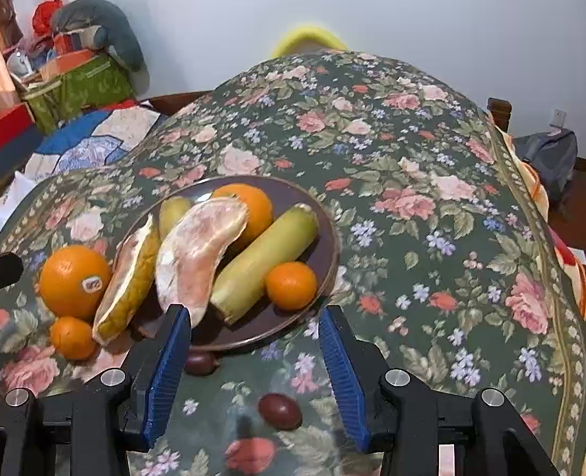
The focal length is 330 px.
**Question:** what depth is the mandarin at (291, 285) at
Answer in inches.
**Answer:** about 8.6 inches

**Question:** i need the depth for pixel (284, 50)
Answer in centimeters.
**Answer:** about 133.0 centimeters

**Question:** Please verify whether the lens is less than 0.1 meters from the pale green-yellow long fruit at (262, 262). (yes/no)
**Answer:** no

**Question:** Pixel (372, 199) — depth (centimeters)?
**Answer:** about 33.0 centimeters

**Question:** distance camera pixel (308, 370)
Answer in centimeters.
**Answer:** about 20.4 centimeters

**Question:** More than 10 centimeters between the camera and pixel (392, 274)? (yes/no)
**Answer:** yes

